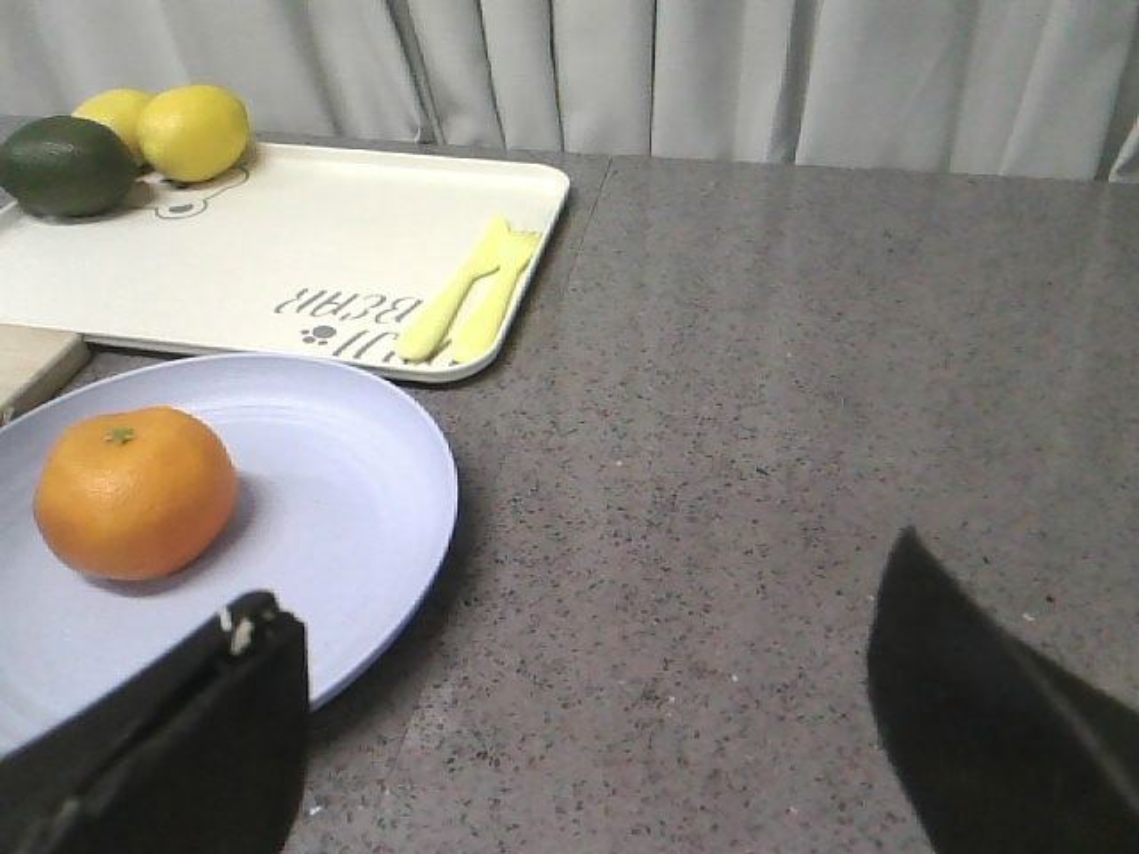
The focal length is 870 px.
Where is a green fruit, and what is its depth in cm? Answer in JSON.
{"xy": [64, 164], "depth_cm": 58.3}
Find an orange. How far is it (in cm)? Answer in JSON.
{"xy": [136, 490], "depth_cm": 33.2}
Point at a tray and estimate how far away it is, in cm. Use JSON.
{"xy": [310, 249], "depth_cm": 58.1}
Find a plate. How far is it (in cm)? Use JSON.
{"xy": [342, 525], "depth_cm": 38.6}
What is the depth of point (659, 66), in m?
0.661
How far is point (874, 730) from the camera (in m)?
0.310
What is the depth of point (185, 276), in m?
0.557
